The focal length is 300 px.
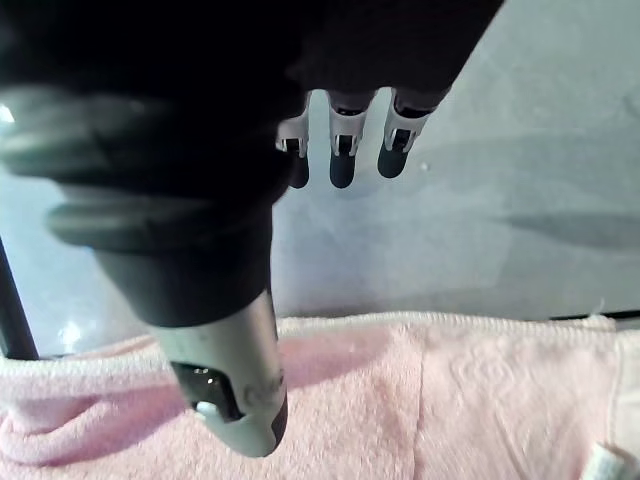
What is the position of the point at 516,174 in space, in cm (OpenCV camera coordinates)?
(14.7, -5.5, 21.7)

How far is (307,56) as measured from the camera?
0.154ft

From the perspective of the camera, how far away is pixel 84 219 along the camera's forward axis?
0.157 feet

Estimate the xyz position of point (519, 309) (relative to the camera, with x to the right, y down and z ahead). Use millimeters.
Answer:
(163, 47, 238)

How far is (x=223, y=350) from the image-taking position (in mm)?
64

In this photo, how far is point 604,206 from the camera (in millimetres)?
221

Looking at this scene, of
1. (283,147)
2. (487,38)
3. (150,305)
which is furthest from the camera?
(487,38)

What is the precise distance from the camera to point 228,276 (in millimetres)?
57

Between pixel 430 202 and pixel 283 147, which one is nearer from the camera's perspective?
pixel 283 147

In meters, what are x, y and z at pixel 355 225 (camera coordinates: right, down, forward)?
(0.032, -0.019, 0.225)

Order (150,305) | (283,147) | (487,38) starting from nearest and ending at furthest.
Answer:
1. (150,305)
2. (283,147)
3. (487,38)

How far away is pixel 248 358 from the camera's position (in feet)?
0.22

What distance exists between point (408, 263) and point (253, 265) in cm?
19.0

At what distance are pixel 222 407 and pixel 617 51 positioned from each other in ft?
1.02

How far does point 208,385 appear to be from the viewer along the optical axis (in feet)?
0.22

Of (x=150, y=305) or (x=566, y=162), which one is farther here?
(x=566, y=162)

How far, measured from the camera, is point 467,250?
0.23 m

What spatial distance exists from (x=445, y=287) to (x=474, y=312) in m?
0.03

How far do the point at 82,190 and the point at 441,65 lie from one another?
77mm

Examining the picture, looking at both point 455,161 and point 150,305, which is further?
point 455,161

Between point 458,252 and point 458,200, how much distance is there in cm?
3.9

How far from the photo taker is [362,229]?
0.23 metres

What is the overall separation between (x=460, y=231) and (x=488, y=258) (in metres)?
0.03
